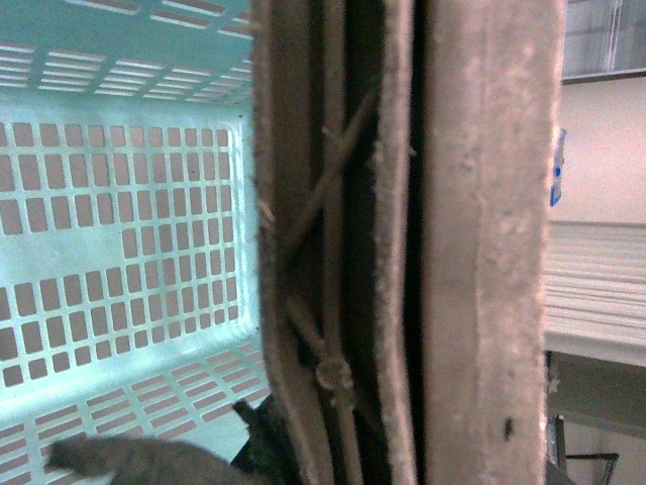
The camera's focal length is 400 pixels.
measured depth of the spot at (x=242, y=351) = 33.8 centimetres.
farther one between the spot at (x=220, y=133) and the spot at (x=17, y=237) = The spot at (x=220, y=133).
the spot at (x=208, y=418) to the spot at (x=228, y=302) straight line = 11.2 centimetres.
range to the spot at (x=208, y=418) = 26.1 centimetres.
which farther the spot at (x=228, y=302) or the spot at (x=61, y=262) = The spot at (x=228, y=302).
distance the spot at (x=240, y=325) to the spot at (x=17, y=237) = 17.9 centimetres.
